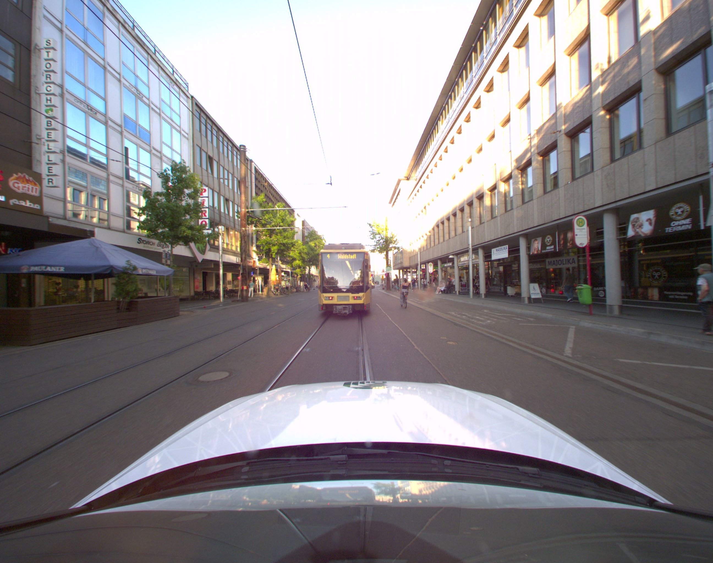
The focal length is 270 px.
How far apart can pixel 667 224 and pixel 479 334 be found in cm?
666

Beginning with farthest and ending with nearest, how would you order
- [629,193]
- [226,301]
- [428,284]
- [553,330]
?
[428,284], [226,301], [629,193], [553,330]

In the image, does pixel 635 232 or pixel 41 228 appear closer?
pixel 635 232

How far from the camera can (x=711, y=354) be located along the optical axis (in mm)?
5065

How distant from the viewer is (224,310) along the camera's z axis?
15647mm

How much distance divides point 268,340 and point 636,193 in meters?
12.2

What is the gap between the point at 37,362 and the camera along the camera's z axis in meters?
5.64

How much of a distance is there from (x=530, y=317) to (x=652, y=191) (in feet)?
17.1

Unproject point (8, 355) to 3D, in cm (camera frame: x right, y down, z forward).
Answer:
(-820, 173, 620)

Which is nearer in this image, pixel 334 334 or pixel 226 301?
pixel 334 334

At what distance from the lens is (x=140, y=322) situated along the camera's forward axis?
1057cm

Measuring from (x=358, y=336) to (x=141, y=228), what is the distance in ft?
46.3

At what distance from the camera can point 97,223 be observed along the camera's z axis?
47.3 ft

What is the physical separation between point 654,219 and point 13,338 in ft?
61.8

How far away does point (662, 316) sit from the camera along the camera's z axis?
28.8 feet

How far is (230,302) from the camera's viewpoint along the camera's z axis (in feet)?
68.5

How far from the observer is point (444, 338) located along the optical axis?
7188 millimetres

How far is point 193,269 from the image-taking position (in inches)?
885

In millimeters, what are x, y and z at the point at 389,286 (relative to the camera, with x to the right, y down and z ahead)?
(4755, 1149, 45825)

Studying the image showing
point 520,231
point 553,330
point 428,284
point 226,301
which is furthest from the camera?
point 428,284

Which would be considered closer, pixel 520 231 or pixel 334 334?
pixel 334 334

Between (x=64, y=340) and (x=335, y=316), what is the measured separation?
8.58 metres

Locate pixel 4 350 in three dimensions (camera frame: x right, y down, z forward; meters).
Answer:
(-8.80, 1.72, 6.57)
